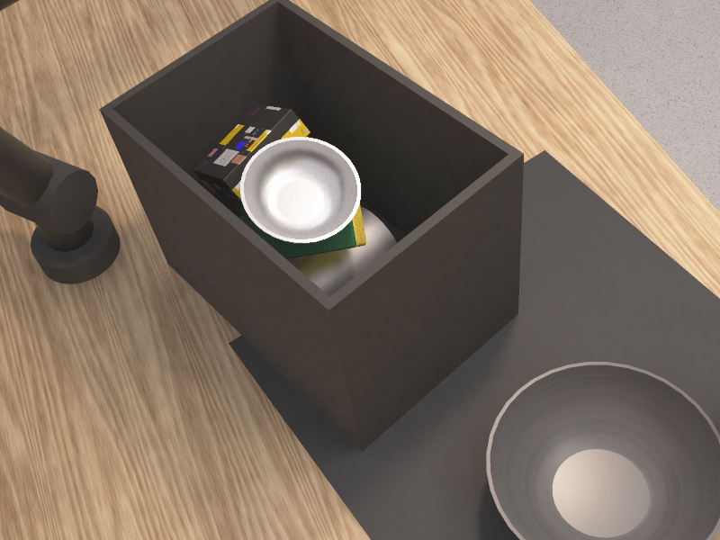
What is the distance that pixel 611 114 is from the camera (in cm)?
106.7

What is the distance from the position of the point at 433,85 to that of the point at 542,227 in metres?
0.241

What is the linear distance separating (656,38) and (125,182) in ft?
5.699

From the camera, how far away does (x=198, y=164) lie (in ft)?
3.092

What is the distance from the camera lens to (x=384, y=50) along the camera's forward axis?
1.170 m

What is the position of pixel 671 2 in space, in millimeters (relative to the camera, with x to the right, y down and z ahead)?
(797, -684, 2500)

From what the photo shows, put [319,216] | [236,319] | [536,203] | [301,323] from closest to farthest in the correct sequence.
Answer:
1. [301,323]
2. [319,216]
3. [236,319]
4. [536,203]

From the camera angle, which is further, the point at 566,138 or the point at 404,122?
the point at 566,138

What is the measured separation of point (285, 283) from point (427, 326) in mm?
142

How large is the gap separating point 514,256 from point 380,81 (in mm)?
189

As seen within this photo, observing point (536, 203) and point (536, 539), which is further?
point (536, 203)

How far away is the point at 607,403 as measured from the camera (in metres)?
0.831

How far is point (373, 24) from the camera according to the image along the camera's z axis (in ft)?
3.939

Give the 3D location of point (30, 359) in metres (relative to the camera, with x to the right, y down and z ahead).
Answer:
(-0.323, 0.088, 0.957)

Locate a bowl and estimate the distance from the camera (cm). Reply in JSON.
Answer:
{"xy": [605, 458], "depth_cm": 82.4}

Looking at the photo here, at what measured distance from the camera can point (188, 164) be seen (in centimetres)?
93.3

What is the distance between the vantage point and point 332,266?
2.935 ft

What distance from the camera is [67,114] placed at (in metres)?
1.164
